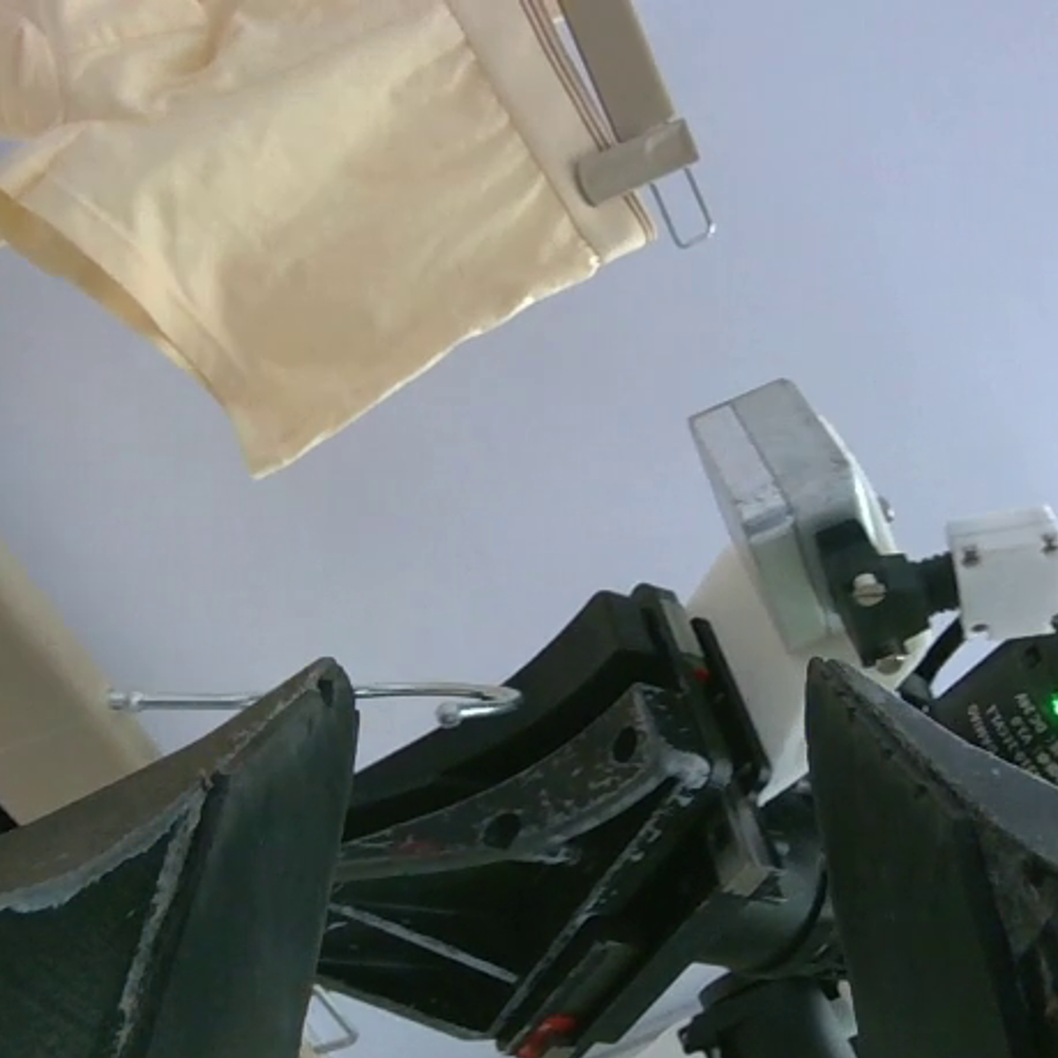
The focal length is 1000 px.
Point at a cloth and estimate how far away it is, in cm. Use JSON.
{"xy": [286, 178], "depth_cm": 41.6}
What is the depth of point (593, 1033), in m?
0.227
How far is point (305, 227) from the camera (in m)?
0.423
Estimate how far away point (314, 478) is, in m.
0.711
